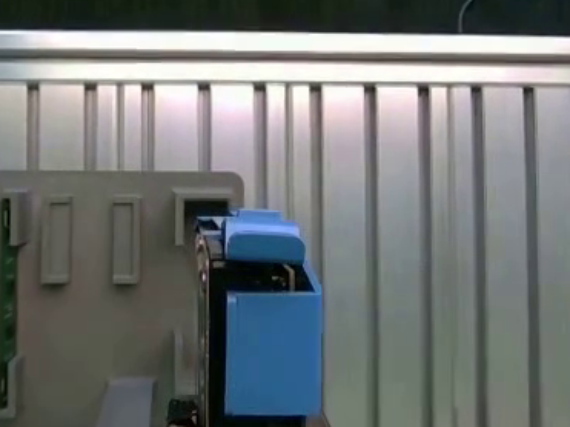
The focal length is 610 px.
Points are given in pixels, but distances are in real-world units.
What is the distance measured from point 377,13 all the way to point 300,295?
4.133 feet

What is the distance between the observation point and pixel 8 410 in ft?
1.233

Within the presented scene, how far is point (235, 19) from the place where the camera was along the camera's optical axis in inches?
48.55

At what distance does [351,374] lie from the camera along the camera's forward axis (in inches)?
17.60

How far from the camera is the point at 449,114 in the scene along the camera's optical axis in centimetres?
45.3

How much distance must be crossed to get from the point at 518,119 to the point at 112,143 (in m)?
0.294

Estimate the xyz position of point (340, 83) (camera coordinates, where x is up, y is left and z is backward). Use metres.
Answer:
(0.093, -0.039, -0.437)

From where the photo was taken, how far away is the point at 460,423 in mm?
463

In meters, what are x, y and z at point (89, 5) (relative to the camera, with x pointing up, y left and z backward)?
(0.426, 0.398, -1.181)

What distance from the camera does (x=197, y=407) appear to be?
14.0 cm

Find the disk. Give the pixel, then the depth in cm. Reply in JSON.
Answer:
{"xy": [268, 323], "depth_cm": 11.9}

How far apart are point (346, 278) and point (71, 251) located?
7.57 inches

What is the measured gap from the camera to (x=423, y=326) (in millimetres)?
455

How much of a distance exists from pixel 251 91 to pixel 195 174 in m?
0.071

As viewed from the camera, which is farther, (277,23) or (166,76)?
(277,23)

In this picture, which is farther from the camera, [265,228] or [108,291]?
[108,291]

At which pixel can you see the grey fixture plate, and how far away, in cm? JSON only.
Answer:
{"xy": [80, 317], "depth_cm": 40.1}

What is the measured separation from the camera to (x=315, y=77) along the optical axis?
1.419ft

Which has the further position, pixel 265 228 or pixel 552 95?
pixel 552 95
